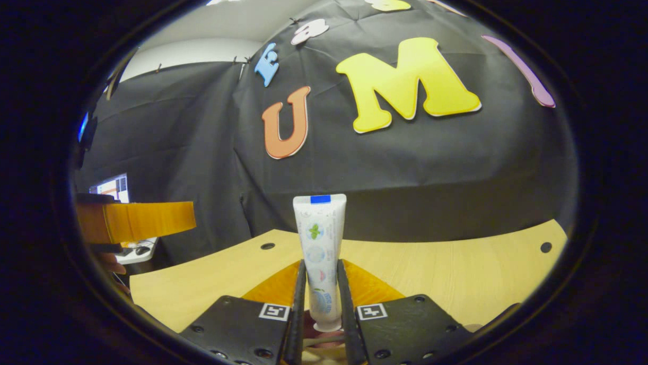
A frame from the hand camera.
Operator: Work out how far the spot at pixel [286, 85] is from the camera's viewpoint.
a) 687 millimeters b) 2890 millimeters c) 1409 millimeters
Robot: a) 687 millimeters
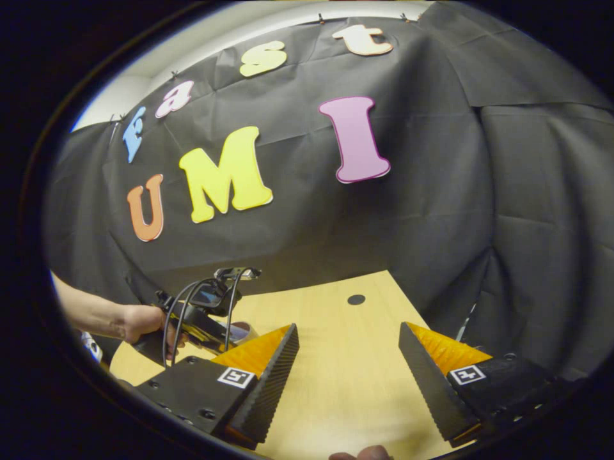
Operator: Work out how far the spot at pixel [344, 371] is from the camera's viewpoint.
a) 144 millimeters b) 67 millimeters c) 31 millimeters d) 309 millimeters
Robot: d) 309 millimeters
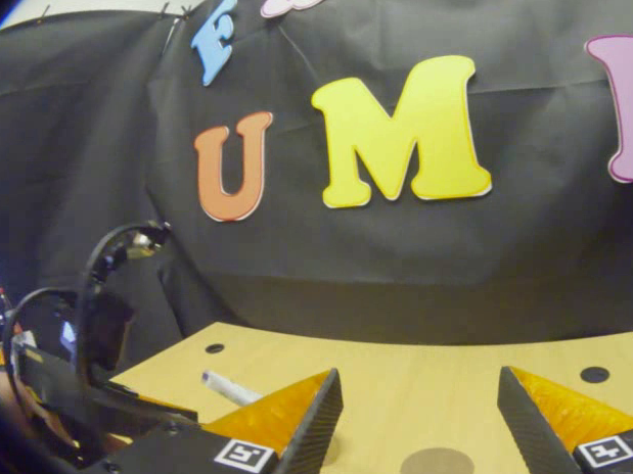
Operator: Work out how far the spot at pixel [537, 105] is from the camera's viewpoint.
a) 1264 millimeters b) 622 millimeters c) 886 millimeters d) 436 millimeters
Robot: d) 436 millimeters
